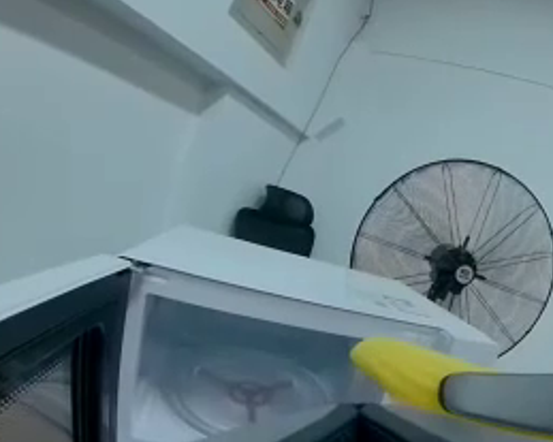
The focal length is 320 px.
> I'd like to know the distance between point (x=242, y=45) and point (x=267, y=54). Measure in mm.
171mm.
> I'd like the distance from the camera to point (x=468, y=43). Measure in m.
1.489m.
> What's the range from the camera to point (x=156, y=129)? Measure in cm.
123.1cm.
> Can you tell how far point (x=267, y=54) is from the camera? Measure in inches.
53.8in.
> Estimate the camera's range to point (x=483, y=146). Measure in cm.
140.6cm.
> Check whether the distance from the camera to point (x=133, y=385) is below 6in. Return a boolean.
False
